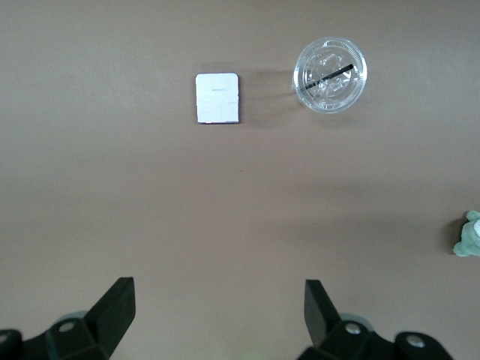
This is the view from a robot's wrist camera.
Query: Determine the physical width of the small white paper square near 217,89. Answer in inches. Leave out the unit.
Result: 2.9
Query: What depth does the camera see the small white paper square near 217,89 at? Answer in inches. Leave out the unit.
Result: 20.0
